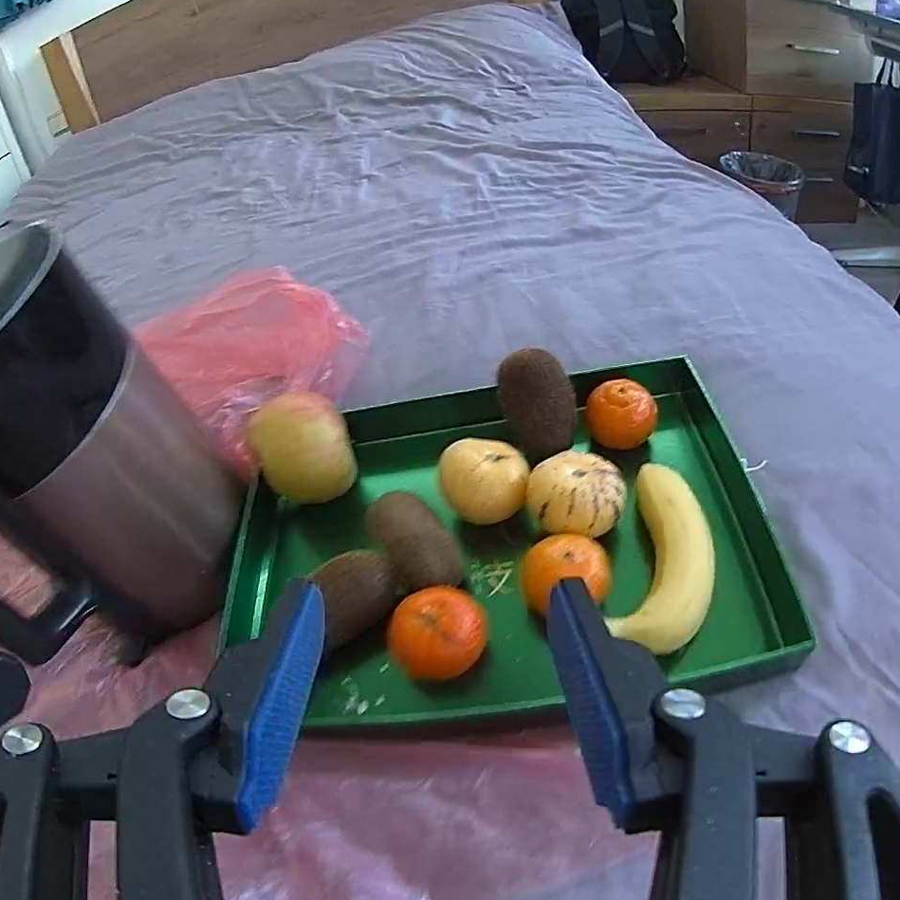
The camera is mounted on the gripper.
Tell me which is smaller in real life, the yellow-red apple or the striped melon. striped melon
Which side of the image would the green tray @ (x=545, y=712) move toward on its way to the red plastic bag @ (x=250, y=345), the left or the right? left
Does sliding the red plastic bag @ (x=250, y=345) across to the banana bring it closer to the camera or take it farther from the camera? closer
